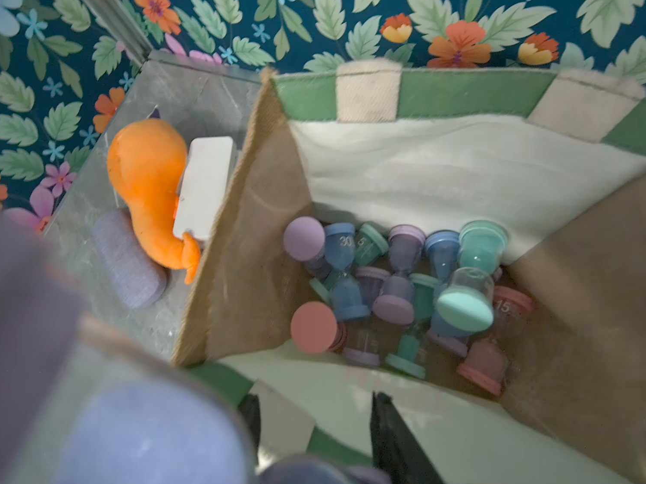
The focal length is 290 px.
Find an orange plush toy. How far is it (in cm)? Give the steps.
Pixel: (149, 152)
Endpoints: (142, 120), (161, 264)
Apparent size = √((161 - 142)² + (264 - 120)²) = 145 px
Actual size ≈ 18.7 cm
Distance = focal length · actual size / apparent size = 290 · 18.7 / 145 = 37.4 cm
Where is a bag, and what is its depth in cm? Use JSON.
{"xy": [540, 152], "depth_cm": 18.4}
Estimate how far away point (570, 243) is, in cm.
22.8
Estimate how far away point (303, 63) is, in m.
0.440
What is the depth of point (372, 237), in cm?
33.4
